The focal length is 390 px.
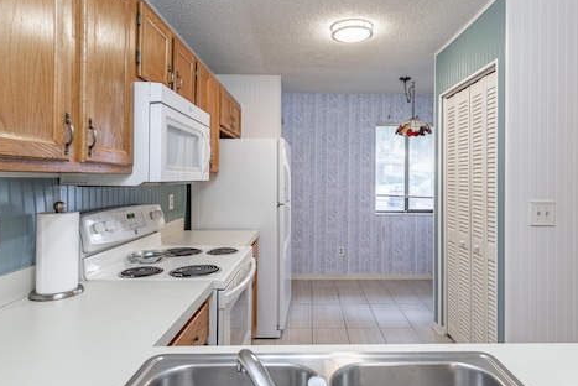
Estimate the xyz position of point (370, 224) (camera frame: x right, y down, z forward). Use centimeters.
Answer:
(105, 40, 484)

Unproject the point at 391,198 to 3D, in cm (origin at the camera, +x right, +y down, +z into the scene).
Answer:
(134, 7, 491)

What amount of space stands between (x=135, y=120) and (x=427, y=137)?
161 inches

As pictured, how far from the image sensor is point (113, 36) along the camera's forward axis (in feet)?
4.75

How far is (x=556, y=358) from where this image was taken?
2.80 ft

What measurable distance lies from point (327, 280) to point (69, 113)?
402cm

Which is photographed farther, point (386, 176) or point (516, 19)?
point (386, 176)

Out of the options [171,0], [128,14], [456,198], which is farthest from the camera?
[456,198]

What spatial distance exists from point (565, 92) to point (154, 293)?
2.21 meters

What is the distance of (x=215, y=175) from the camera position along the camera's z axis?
10.6ft

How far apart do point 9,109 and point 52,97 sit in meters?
0.18

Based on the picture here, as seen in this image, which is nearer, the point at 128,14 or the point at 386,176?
the point at 128,14

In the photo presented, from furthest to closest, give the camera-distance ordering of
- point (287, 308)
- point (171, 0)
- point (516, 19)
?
point (287, 308) > point (171, 0) > point (516, 19)

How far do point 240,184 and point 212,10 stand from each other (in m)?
1.34

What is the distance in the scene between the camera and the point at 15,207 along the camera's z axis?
4.75 feet

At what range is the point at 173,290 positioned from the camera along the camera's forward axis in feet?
5.13

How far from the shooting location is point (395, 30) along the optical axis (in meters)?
2.61

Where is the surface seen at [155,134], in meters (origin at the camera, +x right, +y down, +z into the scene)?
(-0.55, -0.25, 1.64)

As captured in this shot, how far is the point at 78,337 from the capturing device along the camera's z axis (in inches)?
43.4

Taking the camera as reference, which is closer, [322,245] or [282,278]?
[282,278]

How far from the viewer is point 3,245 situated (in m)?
1.39

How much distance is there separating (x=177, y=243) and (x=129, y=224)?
624 millimetres

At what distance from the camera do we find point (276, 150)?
10.4 feet
